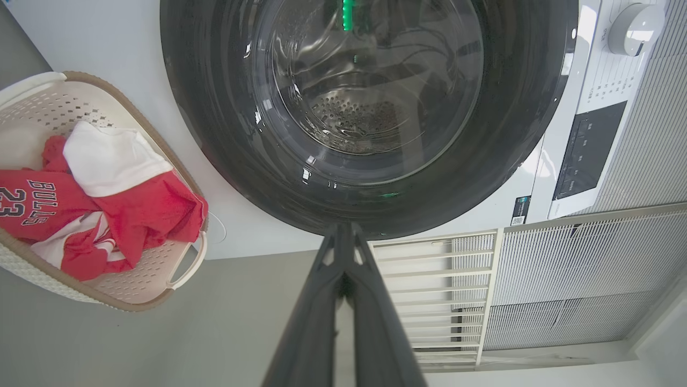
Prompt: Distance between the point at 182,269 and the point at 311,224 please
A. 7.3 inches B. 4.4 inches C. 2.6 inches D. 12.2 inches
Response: D. 12.2 inches

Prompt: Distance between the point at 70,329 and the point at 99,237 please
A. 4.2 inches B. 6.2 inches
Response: B. 6.2 inches

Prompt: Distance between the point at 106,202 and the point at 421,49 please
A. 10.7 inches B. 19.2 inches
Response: B. 19.2 inches

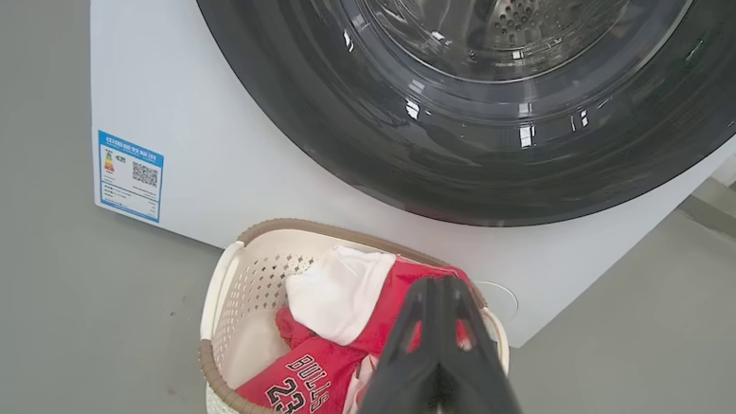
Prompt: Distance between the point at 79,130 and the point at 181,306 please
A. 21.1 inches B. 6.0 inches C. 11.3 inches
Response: C. 11.3 inches

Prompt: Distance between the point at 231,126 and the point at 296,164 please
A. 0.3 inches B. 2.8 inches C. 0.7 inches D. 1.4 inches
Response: B. 2.8 inches

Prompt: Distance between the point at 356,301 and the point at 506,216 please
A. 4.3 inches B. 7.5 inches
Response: B. 7.5 inches

